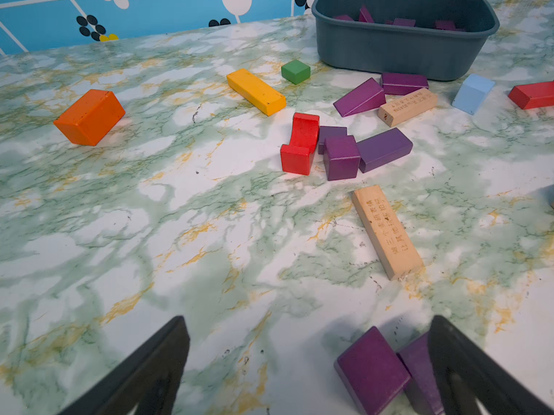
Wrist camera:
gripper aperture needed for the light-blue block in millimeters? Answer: ~31 millimeters
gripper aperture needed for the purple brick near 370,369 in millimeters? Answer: ~32 millimeters
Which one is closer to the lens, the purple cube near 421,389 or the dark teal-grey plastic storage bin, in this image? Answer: The purple cube
